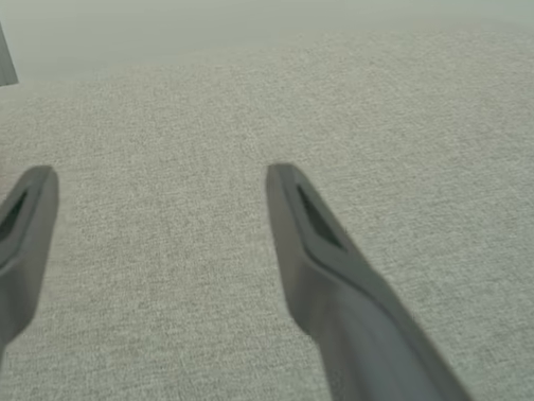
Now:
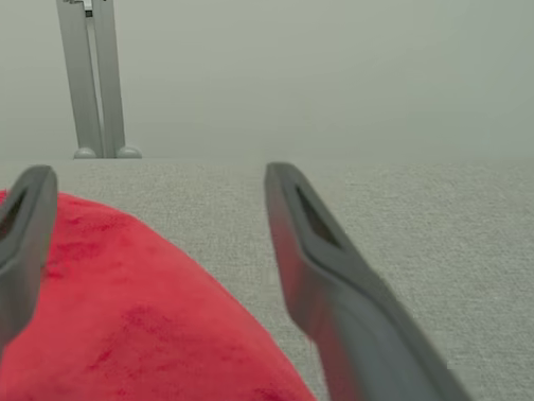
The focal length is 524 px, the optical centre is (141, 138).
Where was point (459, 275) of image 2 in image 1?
[301, 123]
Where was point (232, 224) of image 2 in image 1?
[98, 119]
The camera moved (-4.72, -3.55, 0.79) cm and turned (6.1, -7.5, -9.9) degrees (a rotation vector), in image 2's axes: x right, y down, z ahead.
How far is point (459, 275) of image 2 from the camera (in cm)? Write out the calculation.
Match in image 1: (301, 123)
Lens distortion: small
Corrected for the turn = (301, 123) rotated by (-6.1, 7.5, 9.9) degrees = (376, 215)
Shift in x = 376 − 459 = -83 px
Pixels from centre = 376 − 141 = 235 px
Depth = (focal length × move right − pixels from centre × move ahead) / shift = (524 × (-4.72) − 235 × 0.79) / (-83) = (-2473.28 − 185.65) / (-83) = -2658.93 / (-83) = 32.0 cm
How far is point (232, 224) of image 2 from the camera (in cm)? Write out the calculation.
Match in image 1: (98, 119)
Lens distortion: small
Corrected for the turn = (98, 119) rotated by (-6.1, 7.5, 9.9) degrees = (166, 173)
Shift in x = 166 − 232 = -66 px
Pixels from centre = 166 − 141 = 25 px
Depth = (focal length × move right − pixels from centre × move ahead) / shift = (524 × (-4.72) − 25 × 0.79) / (-66) = (-2473.28 − 19.75) / (-66) = -2493.03 / (-66) = 37.8 cm
